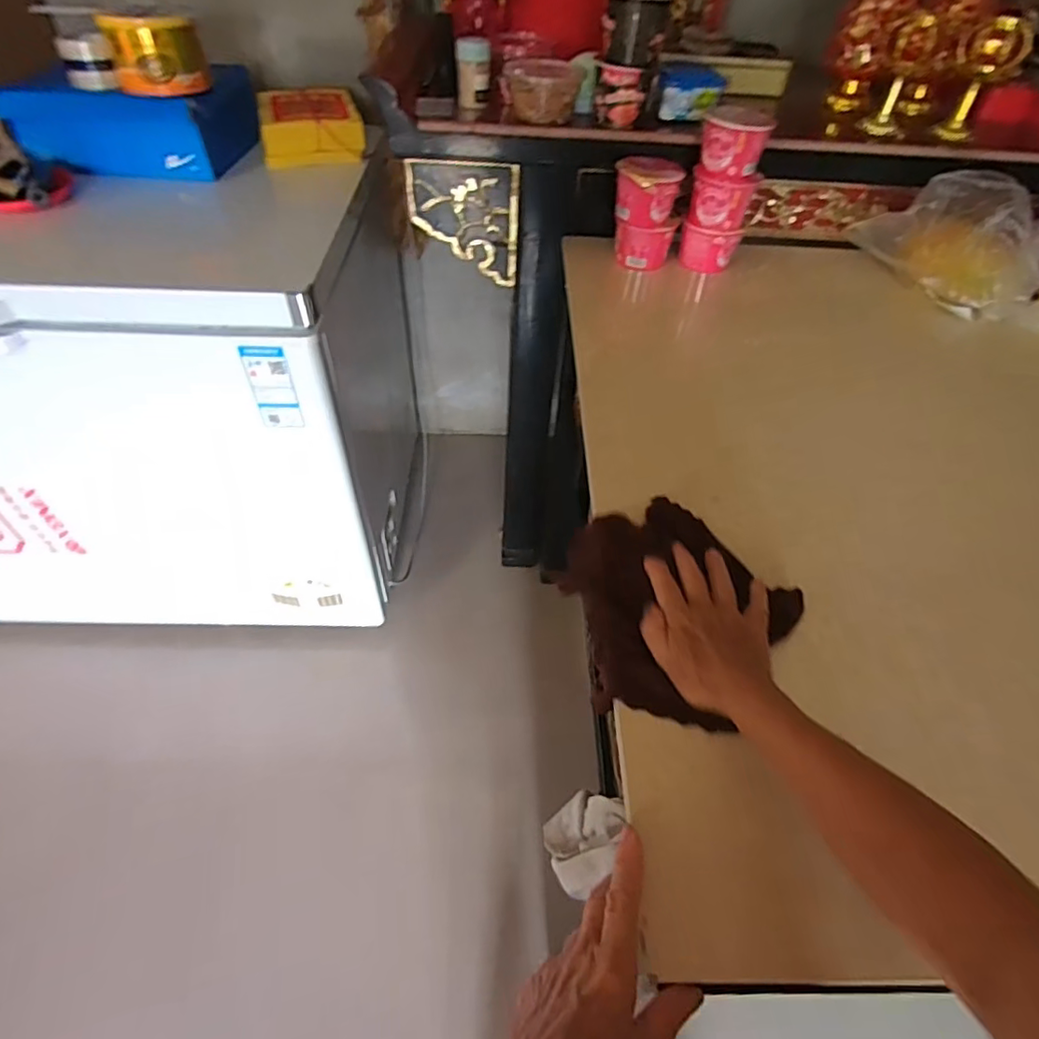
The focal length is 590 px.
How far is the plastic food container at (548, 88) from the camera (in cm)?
86.4
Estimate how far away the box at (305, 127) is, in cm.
113.5
